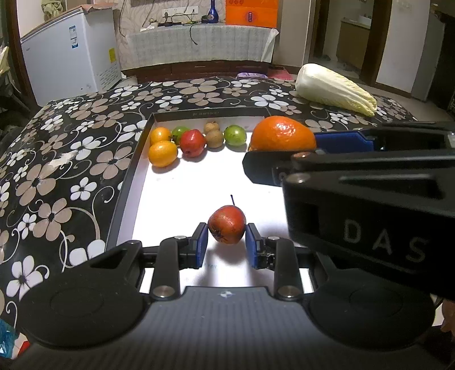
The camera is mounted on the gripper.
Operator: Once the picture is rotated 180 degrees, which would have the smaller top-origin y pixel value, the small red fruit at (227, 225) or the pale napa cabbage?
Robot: the small red fruit
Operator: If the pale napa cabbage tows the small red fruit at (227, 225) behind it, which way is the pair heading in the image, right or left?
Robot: right
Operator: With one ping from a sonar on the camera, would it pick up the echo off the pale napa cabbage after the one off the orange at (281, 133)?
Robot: yes
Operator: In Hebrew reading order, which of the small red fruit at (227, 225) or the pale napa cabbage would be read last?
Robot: the small red fruit
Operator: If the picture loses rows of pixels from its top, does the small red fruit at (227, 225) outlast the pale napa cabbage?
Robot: yes
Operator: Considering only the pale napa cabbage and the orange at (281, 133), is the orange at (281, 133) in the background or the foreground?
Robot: the foreground
